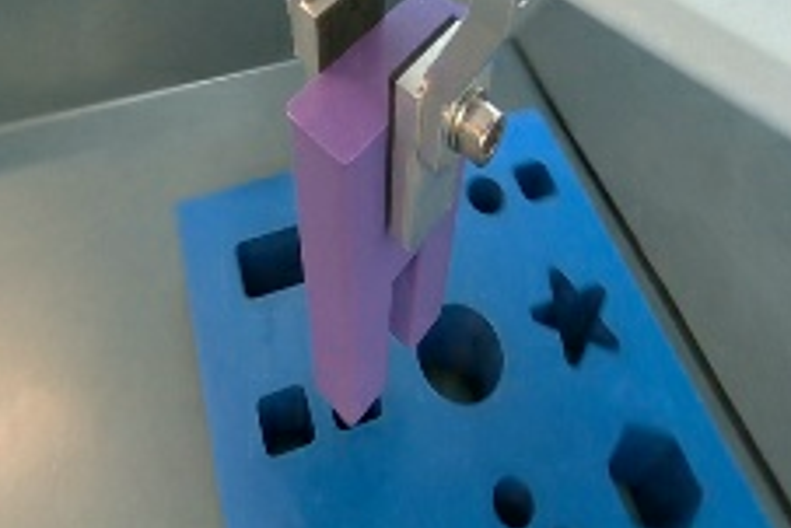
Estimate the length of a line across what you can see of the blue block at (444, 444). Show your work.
True span ≈ 23.1 cm
Edge pixels: (221, 502), (689, 381)
Span in pixels = √((689 − 221)² + (502 − 381)²) = 483 px
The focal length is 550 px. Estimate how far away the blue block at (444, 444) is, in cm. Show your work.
Distance from the camera = focal length × true span / span in pixels = 550 × 23.1 / 483 = 26.3 cm
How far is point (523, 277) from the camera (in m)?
0.29
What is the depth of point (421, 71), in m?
0.12
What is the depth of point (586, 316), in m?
0.30
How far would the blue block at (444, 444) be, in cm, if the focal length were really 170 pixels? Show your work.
Distance from the camera = focal length × true span / span in pixels = 170 × 23.1 / 483 = 8.1 cm
